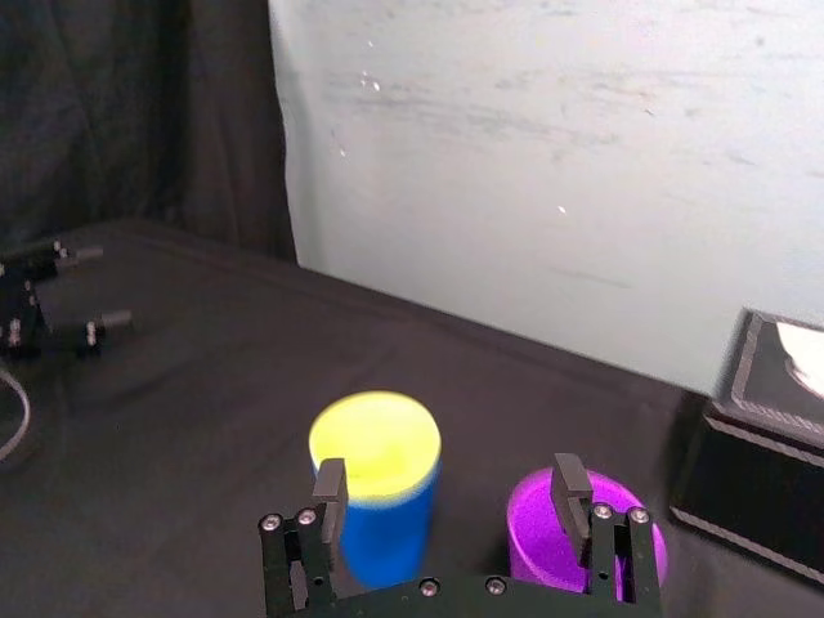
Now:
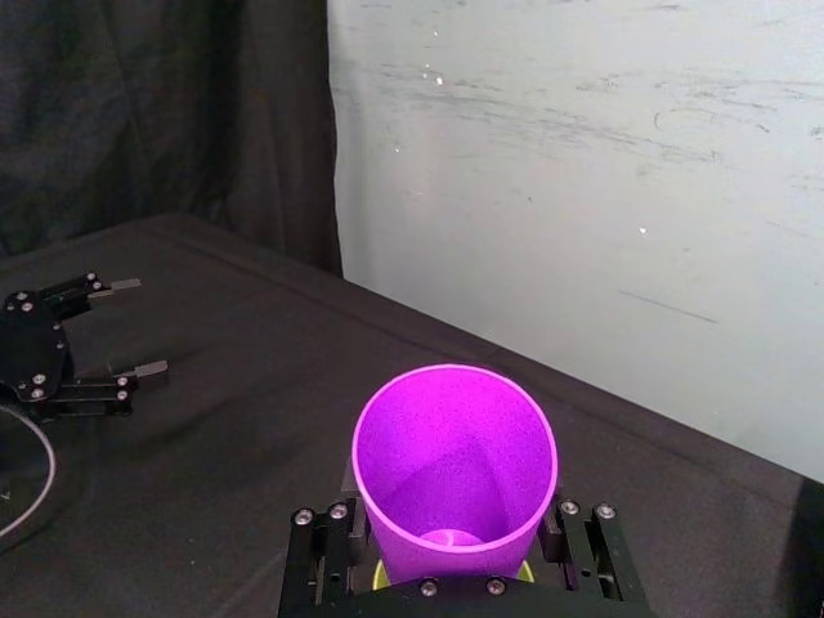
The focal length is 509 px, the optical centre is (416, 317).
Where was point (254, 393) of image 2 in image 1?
[212, 356]
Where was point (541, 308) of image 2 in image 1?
[481, 290]
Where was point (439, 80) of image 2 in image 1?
[376, 86]
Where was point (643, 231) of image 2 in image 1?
[561, 209]
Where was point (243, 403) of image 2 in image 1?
[203, 364]
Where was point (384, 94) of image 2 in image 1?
[327, 101]
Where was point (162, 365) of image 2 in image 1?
[126, 314]
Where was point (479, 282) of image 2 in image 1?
[425, 271]
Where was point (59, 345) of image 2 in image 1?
[32, 302]
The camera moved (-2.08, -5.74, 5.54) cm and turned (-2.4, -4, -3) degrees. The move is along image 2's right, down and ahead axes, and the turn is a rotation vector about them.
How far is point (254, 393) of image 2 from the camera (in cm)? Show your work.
Same point in image 1: (212, 356)
Lens distortion: small
Without the rotation = (212, 356) rotated by (2.4, 4, 3) degrees = (251, 324)
Disparity in y = 324 − 393 = -69 px
Pixels from centre = 324 − 317 = 7 px
Depth = (focal length × move down − pixels from centre × move ahead) ÷ disparity = (509 × (-5.74) − 7 × 5.54) ÷ (-69) = (-2921.66 − 38.78) ÷ (-69) = -2960.44 ÷ (-69) = 42.9 cm
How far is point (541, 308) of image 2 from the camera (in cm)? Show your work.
Same point in image 1: (481, 290)
Lens distortion: small
Without the rotation = (481, 290) rotated by (2.4, 4, 3) degrees = (520, 273)
Disparity in y = 273 − 308 = -35 px
Pixels from centre = 273 − 317 = -44 px
Depth = (focal length × move down − pixels from centre × move ahead) ÷ disparity = (509 × (-5.74) − (-44) × 5.54) ÷ (-35) = (-2921.66 − (-243.76)) ÷ (-35) = -2677.9 ÷ (-35) = 76.5 cm
